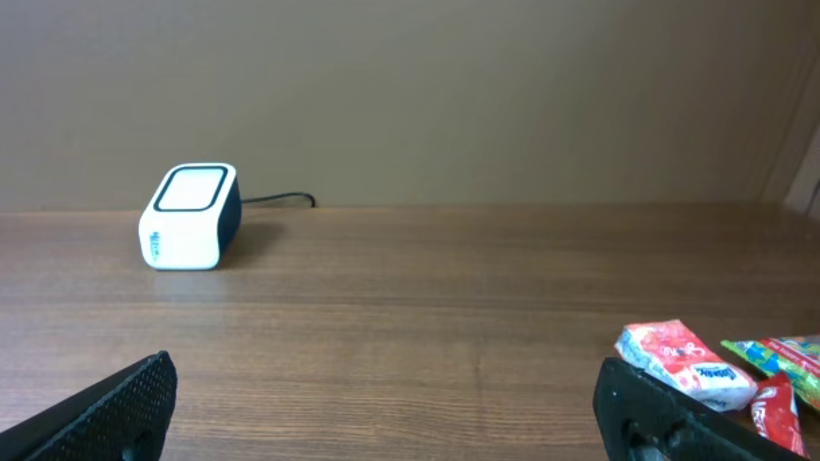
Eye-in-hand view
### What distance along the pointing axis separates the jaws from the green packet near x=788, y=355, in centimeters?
17.5 centimeters

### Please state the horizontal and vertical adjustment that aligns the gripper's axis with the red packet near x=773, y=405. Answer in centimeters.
25.6 centimeters to the right, 16.1 centimeters down

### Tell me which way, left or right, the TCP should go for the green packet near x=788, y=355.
Right

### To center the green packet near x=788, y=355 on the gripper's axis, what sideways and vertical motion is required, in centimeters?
29.2 centimeters to the right, 15.1 centimeters down

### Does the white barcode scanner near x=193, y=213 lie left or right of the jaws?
Left

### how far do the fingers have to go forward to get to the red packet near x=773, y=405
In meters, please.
0.140 meters

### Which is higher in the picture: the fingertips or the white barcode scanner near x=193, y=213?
The white barcode scanner near x=193, y=213

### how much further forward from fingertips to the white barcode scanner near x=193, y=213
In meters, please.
0.367 meters

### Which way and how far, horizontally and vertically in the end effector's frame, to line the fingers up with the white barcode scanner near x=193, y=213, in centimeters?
21.5 centimeters to the left, 12.6 centimeters down

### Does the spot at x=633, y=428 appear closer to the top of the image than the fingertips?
No

